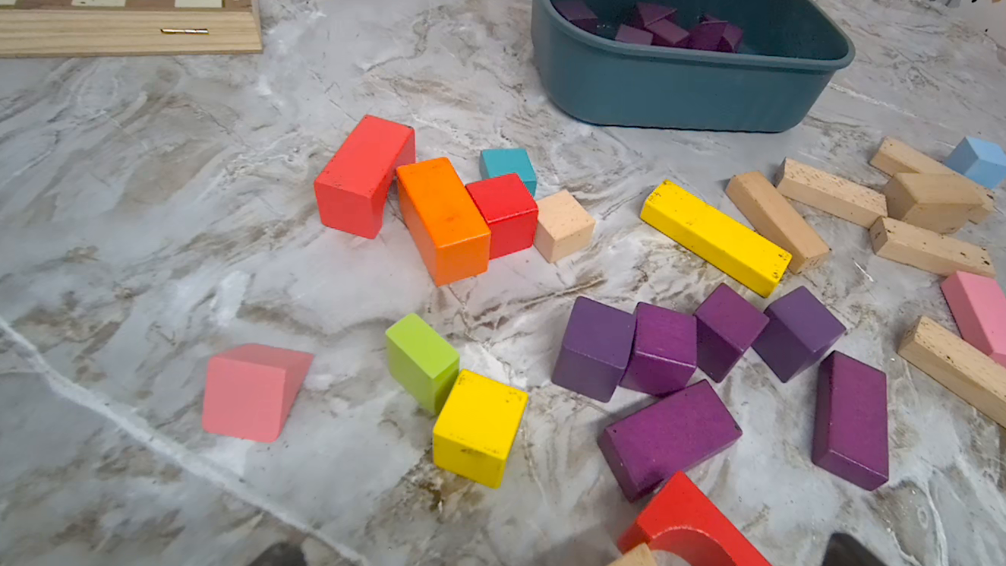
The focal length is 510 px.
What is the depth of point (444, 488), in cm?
20.5
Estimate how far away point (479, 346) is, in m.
0.247
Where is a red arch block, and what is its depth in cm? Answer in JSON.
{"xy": [682, 527], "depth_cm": 18.5}
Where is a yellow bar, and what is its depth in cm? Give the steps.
Position in the image: (692, 223)
Edges: (649, 197), (780, 277)
Span in pixels = √((780 - 649)² + (277 - 197)²) = 153 px
Actual span ≈ 8.8 cm
Distance from the camera = focal length · actual span / span in pixels = 510 · 8.8 / 153 = 29.3 cm
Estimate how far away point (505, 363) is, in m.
0.244
